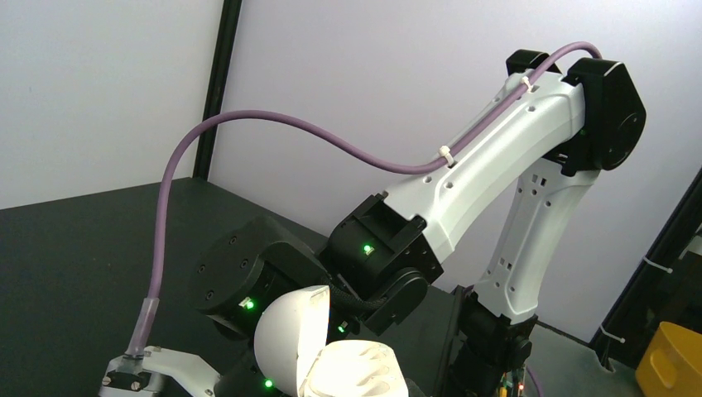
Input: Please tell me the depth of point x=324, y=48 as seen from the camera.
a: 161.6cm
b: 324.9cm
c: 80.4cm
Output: c
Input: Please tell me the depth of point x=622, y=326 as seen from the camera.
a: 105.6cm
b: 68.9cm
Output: b
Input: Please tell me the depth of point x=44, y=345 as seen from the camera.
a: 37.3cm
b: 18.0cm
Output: a
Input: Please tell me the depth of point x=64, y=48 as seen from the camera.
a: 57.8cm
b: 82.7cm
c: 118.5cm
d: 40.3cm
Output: a
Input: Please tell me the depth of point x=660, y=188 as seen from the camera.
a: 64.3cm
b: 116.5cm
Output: a
